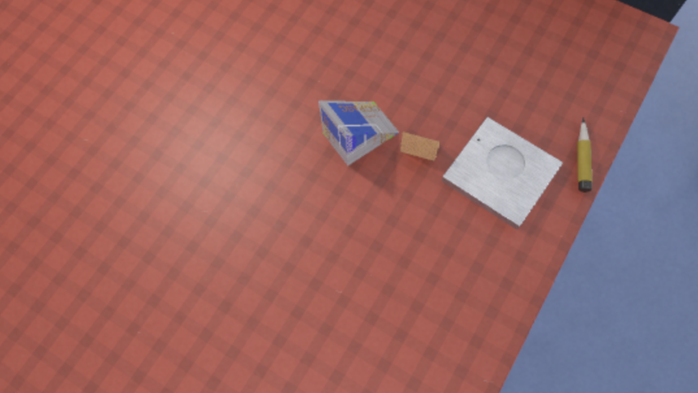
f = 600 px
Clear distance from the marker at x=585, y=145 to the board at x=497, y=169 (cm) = 1.9
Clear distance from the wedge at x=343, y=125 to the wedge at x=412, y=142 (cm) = 0.8
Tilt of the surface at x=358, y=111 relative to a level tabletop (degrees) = 46
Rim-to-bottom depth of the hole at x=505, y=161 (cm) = 0.5
